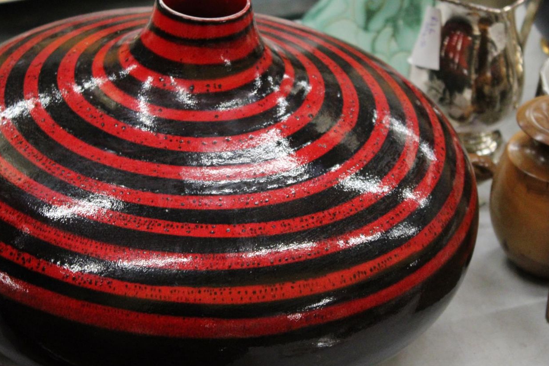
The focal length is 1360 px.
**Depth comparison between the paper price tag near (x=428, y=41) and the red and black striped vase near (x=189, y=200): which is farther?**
paper price tag

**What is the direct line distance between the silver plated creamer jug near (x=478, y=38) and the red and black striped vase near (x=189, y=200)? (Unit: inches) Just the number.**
10.2

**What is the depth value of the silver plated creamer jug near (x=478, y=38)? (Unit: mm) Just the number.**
796

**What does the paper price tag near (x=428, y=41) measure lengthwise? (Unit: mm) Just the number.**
37

